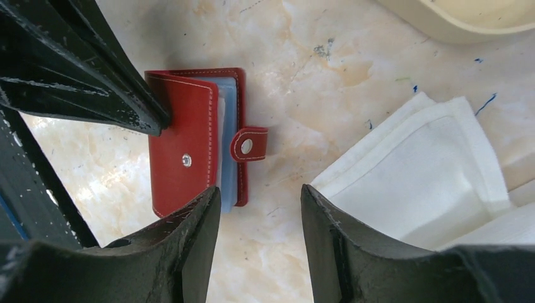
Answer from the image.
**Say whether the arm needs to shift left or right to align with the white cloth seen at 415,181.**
Right, judging by the image.

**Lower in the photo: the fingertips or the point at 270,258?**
In the photo, the point at 270,258 appears lower than the fingertips.

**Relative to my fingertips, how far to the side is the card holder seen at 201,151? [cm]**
It comes to 4 centimeters to the left.

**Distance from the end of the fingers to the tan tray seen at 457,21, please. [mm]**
The tan tray seen at 457,21 is 122 millimeters away.

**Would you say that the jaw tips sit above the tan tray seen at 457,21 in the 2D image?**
No.

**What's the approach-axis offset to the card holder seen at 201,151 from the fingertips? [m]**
0.03 meters.

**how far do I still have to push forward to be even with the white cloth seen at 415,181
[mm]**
17 millimeters along the approach axis.

